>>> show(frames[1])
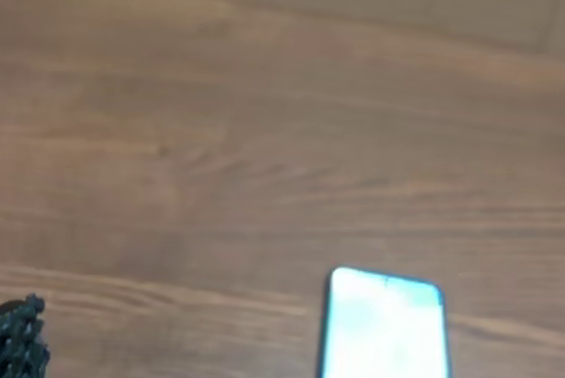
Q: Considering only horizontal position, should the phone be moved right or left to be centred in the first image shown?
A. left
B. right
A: A.
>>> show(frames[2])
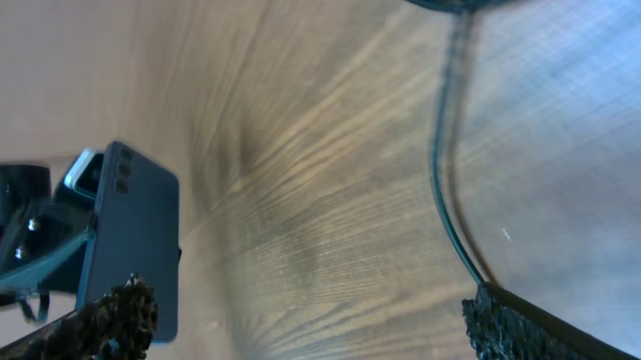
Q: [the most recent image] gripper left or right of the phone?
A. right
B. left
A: A.
